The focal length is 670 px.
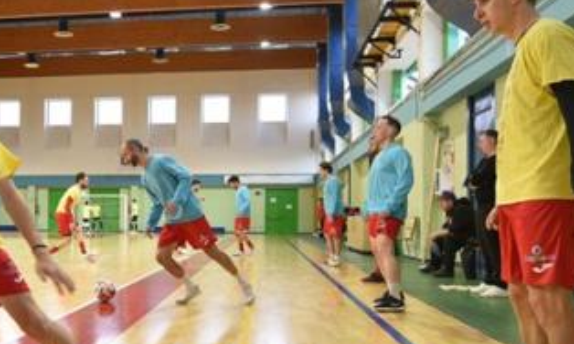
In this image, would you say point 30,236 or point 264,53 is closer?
point 30,236

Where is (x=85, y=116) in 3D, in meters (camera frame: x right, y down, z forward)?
(-10.04, -2.80, 32.07)

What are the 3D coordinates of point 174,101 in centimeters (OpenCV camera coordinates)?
(-558, -342, 3239)

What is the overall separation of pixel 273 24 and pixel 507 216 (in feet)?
75.5

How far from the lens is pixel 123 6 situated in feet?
65.7

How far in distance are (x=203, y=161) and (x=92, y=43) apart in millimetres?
8826

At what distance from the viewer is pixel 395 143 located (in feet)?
24.6

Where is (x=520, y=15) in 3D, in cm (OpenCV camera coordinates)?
(95, -65, 314)

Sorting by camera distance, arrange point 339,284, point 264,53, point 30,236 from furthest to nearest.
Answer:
point 264,53
point 339,284
point 30,236

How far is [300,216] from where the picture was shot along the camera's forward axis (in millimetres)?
33694

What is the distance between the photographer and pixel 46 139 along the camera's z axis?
31840 mm

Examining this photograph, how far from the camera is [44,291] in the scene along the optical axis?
7.98m

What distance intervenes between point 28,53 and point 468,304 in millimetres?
25336

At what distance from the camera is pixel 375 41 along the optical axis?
15120 mm

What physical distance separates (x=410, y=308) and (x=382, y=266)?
0.60 m

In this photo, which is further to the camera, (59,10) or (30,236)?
(59,10)

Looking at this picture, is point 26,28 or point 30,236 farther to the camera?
point 26,28

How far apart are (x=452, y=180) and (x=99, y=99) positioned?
75.3ft

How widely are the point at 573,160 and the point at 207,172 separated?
97.6ft

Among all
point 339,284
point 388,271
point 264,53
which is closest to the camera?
point 388,271

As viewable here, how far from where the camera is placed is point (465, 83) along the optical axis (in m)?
11.2

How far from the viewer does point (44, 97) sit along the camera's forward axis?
105 feet

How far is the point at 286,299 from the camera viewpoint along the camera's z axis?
7959 mm
